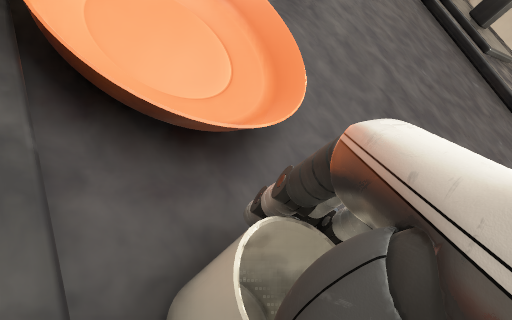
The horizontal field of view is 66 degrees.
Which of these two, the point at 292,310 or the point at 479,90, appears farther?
the point at 479,90

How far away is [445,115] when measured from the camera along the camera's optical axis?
2.490ft

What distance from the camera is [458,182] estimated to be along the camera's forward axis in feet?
0.324

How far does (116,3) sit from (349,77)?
0.358 meters

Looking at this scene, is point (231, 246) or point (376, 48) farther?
point (376, 48)

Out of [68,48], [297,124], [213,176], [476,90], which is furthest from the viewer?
[476,90]

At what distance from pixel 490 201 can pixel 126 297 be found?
0.206 meters

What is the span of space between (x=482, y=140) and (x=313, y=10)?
43.8 cm

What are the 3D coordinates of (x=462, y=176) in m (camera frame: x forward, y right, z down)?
(0.100, 0.052, 0.004)

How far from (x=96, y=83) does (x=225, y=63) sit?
0.562ft

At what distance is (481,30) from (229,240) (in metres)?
1.532

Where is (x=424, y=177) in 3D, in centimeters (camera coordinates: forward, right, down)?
(10.8, 4.6, 0.5)

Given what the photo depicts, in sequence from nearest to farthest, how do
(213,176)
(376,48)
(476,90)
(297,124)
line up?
(213,176)
(297,124)
(376,48)
(476,90)

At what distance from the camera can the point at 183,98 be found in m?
0.349

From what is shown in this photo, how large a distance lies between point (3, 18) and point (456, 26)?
3.976ft

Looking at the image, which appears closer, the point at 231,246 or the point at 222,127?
the point at 231,246

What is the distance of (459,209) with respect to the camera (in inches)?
3.64

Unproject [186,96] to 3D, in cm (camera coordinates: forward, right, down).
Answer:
(35.4, -6.2, -5.7)

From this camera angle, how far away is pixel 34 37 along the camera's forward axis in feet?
0.997

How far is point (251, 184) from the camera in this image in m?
0.347

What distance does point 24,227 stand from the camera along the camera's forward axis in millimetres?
206

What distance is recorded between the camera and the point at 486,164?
0.103 metres

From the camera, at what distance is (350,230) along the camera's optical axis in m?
0.255
